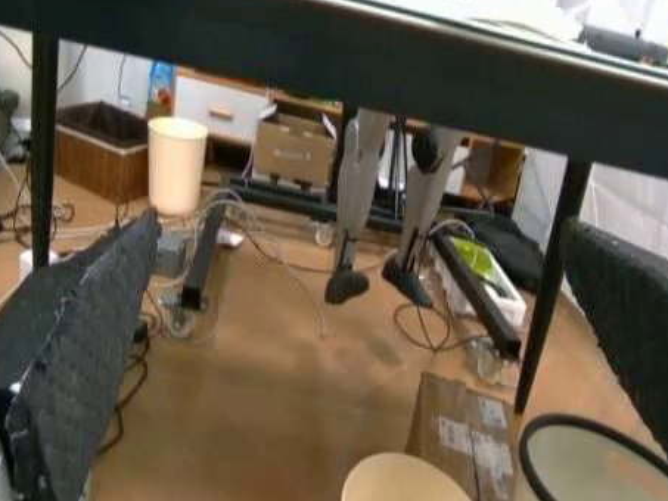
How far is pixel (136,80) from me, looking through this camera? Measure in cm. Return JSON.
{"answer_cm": 246.1}
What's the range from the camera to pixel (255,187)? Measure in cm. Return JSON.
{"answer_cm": 213.6}
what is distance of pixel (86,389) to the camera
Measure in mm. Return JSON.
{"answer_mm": 88}
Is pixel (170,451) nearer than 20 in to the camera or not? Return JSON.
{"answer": false}
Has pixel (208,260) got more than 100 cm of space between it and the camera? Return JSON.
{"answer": true}
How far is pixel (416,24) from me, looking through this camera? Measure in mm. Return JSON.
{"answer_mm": 255}
